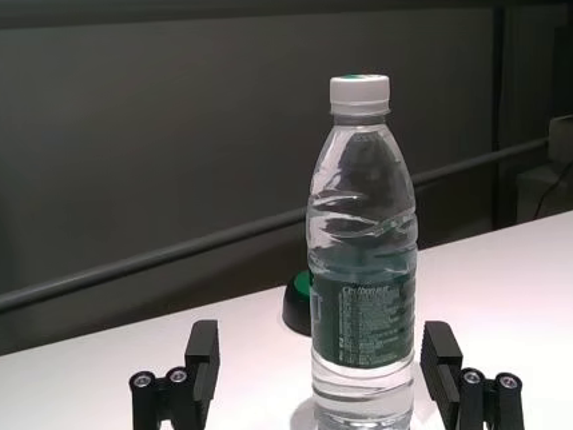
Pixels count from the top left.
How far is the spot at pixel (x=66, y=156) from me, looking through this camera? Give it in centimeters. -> 81.3 centimeters
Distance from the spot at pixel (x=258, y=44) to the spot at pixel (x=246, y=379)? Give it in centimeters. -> 69.9 centimeters
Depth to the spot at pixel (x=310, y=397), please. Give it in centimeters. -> 37.6 centimeters
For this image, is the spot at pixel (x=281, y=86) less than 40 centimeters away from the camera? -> nope
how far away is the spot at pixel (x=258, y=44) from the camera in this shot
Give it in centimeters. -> 94.5 centimeters
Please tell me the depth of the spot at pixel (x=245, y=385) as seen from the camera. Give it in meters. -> 0.392 meters
